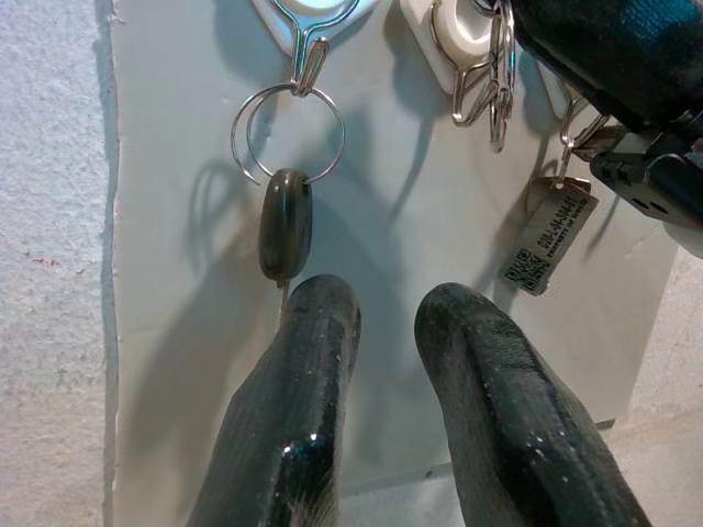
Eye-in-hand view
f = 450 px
camera proximity pixel [676, 187] vs pixel [230, 240] - Pixel [676, 187].
estimated depth of pixel [680, 317] - 30 centimeters.
3D distance between pixel [76, 163] and pixel [676, 187] - 17 centimeters.
